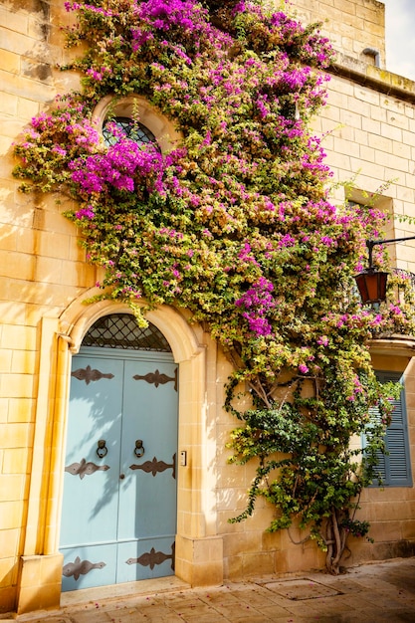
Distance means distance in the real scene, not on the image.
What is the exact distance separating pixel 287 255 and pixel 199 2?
3.72 metres

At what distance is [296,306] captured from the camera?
656cm

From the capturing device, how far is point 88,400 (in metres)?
5.80

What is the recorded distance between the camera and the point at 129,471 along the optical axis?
5871mm

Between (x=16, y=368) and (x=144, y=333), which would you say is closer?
(x=16, y=368)

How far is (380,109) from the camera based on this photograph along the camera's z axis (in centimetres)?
881

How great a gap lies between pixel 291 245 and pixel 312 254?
321 mm

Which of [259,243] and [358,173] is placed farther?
[358,173]

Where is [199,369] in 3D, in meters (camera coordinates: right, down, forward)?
(-0.10, 0.70, 6.12)

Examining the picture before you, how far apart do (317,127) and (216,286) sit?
355 cm

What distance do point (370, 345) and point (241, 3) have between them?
5199 millimetres

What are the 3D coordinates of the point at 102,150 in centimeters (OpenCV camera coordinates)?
(-121, -184, 584)

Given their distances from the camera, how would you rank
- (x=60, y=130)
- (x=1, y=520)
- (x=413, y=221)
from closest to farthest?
(x=1, y=520)
(x=60, y=130)
(x=413, y=221)

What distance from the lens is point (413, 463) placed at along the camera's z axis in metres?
7.60

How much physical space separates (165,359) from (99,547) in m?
2.24

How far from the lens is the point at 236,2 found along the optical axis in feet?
23.9

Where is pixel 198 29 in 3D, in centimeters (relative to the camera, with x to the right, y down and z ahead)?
(-12, -373, 674)

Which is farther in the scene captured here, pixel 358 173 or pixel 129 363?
pixel 358 173

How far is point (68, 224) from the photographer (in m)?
5.77

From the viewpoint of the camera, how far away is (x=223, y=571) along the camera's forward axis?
19.0 ft

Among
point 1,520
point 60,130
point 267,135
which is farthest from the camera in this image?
point 267,135

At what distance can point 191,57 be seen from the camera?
680cm

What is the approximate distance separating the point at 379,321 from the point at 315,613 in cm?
375
